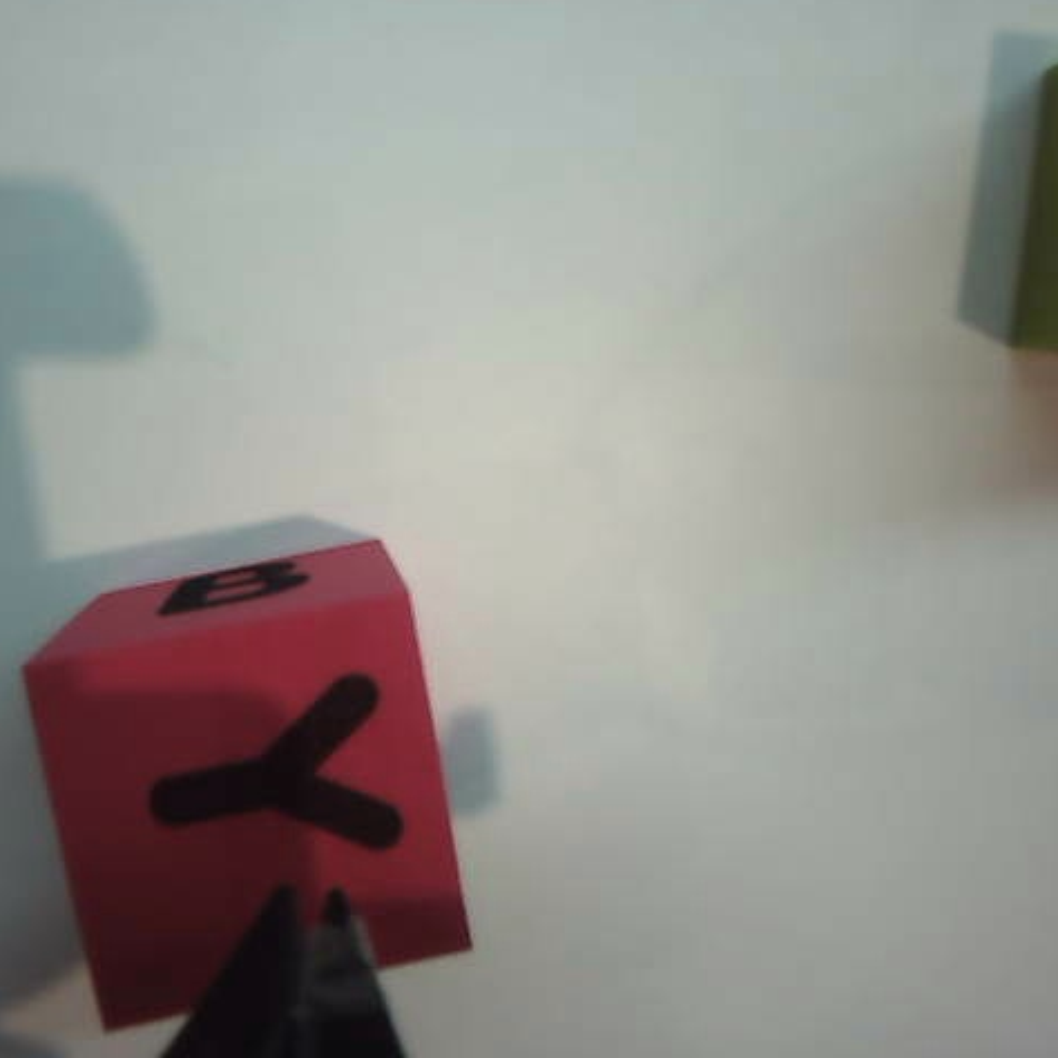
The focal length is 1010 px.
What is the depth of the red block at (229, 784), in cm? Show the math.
Actual size ≈ 5.0 cm
Edges: (56, 822), (433, 740)
Size in pixels = √((433 - 56)² + (822 - 740)²) = 386 px
Distance from the camera = focal length · actual size / size in pixels = 1010 · 5.0 / 386 = 13.1 cm
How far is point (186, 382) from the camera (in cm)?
17.7
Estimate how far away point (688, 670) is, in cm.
19.1
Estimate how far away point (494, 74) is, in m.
0.177
